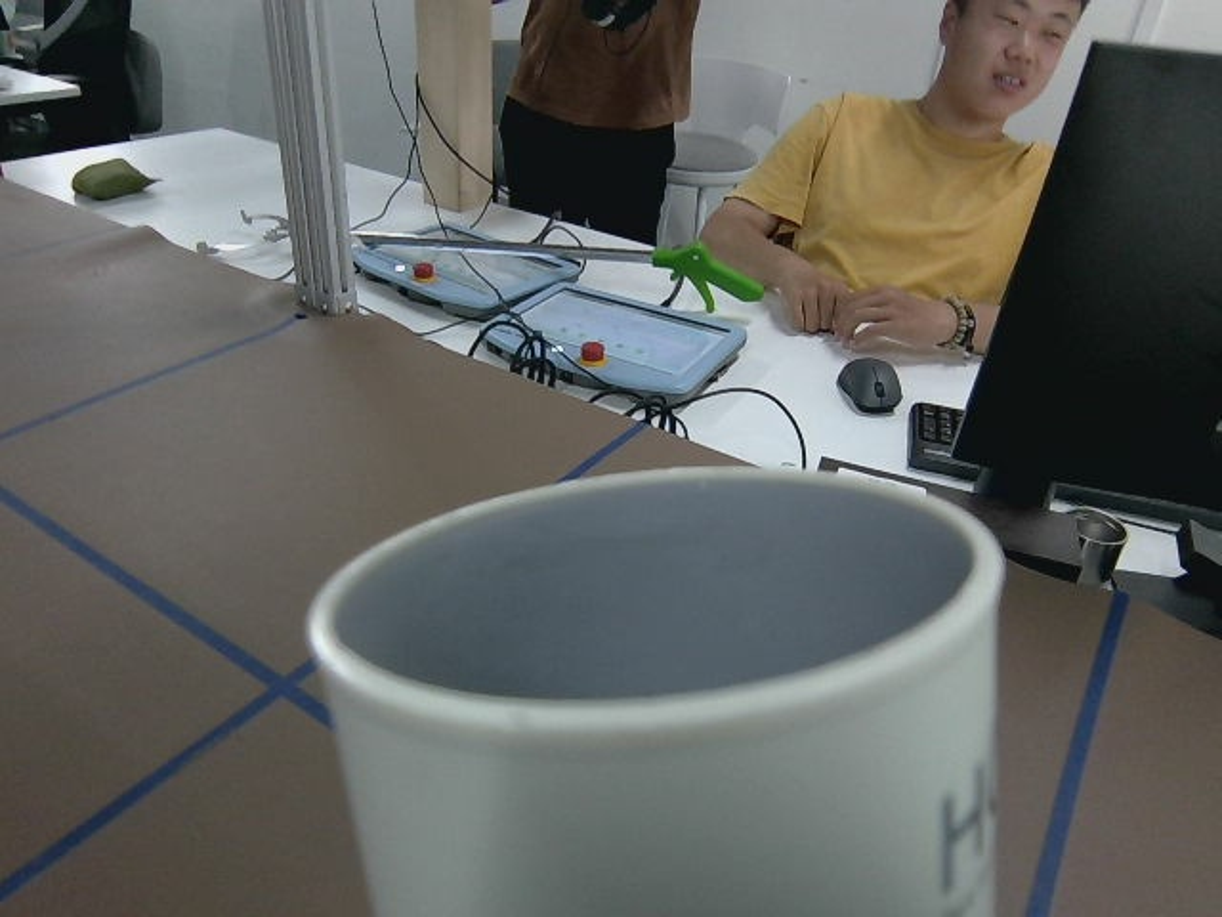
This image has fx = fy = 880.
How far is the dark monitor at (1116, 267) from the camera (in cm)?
64.3
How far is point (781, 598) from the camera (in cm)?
15.0
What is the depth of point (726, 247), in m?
1.422
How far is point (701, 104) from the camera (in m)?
2.407
